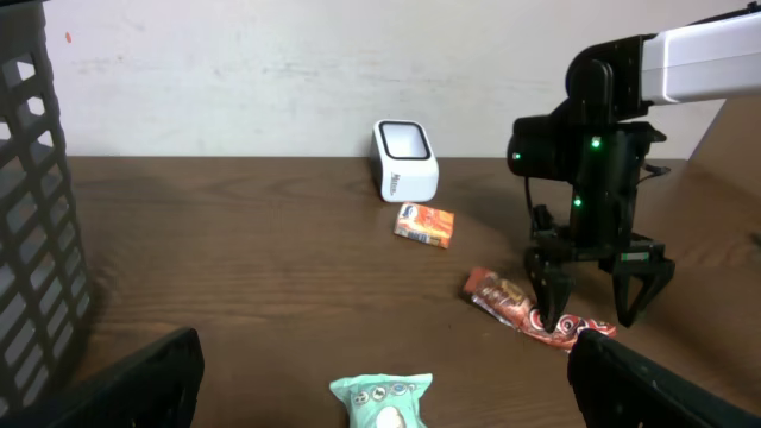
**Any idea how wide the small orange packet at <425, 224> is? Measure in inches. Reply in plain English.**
The width across the small orange packet at <425, 224> works out to 2.9 inches.

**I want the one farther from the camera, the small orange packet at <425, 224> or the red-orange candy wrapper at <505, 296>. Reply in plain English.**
Of the small orange packet at <425, 224> and the red-orange candy wrapper at <505, 296>, the one with the larger depth is the small orange packet.

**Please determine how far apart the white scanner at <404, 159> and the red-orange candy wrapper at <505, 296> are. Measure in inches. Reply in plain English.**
distance from the white scanner at <404, 159> to the red-orange candy wrapper at <505, 296> is roughly 9.7 inches

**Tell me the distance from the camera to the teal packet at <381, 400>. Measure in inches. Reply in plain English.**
The estimated depth of the teal packet at <381, 400> from the camera is 11.8 inches.

